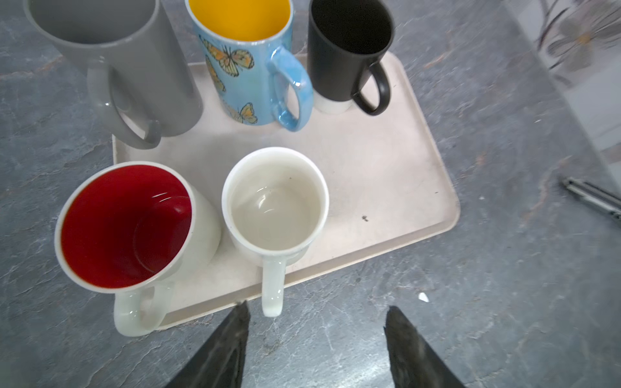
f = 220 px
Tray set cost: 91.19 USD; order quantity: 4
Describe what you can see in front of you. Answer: Several mugs in different colours stand on and around a pale tray, which rests on a grey, marble-patterned surface. Two dark gripper fingers show at the bottom of the view, and a few blurry items lie off to the right.
Of the white mug @ (275,207) and the spot at (563,106), which one is farther from the camera? Answer: the spot at (563,106)
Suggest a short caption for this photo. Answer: Assorted mugs on a tray
Give the 3D distance separating the spot at (418,221) and the white mug @ (275,207). Answer: 7.1 inches
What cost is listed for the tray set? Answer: The listed cost of the tray set is 91.19 USD.
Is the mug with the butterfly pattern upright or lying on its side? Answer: It is standing upright.
